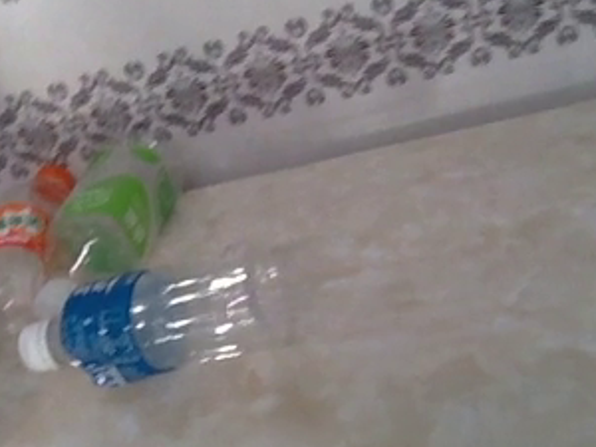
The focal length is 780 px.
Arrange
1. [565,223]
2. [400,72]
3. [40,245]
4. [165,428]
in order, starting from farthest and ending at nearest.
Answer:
[400,72] → [40,245] → [565,223] → [165,428]

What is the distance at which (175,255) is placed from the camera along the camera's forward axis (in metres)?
0.544

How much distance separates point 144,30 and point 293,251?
18.3 cm

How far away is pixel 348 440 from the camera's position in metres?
0.398

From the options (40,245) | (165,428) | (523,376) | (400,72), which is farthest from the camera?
(400,72)

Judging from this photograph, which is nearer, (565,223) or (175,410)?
(175,410)

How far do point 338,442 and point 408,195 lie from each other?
19.4 cm

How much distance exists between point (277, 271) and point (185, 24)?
18.0cm

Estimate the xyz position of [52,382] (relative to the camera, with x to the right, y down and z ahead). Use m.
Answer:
(-0.154, 0.100, 0.480)

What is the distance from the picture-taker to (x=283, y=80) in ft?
1.858

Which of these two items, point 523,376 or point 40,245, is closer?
point 523,376

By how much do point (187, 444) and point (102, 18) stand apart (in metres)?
0.292

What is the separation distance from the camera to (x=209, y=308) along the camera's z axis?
41.1cm

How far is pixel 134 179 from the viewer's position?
53.1cm

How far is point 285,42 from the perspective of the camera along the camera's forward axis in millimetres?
548

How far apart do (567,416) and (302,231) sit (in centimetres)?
21.7

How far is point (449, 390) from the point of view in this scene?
0.406 meters

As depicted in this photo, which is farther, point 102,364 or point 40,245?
point 40,245

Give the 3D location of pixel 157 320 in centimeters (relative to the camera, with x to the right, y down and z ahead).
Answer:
(-7.7, 5.3, 42.2)

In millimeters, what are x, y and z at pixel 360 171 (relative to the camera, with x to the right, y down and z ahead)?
(44, -36, 563)

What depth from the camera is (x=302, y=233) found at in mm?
529

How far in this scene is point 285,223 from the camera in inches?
21.32

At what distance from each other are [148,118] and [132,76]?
0.035 m
